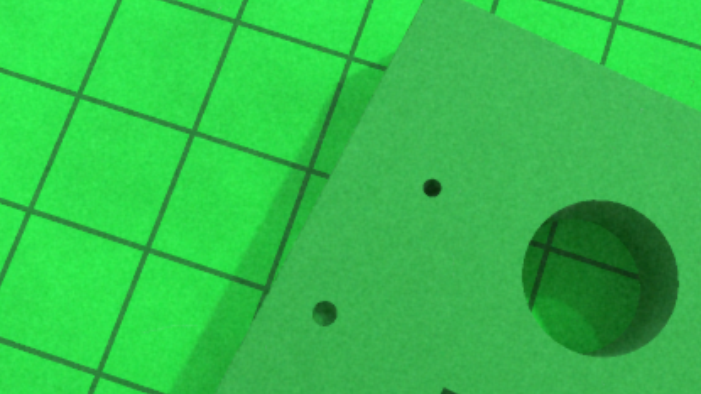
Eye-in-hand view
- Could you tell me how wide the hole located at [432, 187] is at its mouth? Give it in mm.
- around 5 millimeters
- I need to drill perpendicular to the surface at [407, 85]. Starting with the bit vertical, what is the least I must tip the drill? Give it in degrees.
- around 0 deg
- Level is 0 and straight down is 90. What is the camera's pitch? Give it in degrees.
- around 79 deg
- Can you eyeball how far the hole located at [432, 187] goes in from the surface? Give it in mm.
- around 9 millimeters
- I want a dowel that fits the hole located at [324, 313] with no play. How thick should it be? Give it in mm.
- around 7 millimeters
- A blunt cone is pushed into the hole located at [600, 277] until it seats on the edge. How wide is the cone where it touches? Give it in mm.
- around 42 millimeters
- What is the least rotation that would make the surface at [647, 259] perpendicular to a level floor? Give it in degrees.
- around 0 deg
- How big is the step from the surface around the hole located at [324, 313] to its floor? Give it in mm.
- around 5 millimeters
